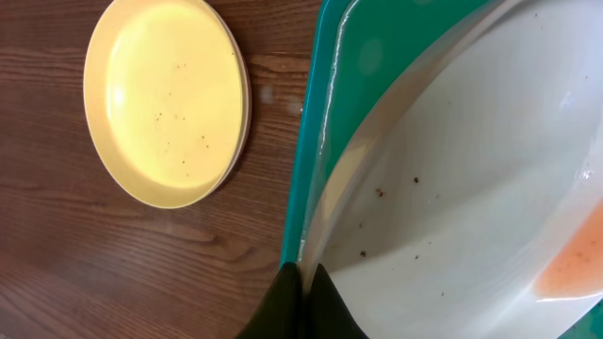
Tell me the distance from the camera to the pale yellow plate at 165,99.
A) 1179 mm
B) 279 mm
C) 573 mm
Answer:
B
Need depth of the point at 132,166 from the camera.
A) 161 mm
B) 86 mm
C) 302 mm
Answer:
C
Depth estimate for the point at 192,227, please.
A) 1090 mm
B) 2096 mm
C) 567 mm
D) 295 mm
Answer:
D
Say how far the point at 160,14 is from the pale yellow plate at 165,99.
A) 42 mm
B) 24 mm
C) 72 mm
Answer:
C
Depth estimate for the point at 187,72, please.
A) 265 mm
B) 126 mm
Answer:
A
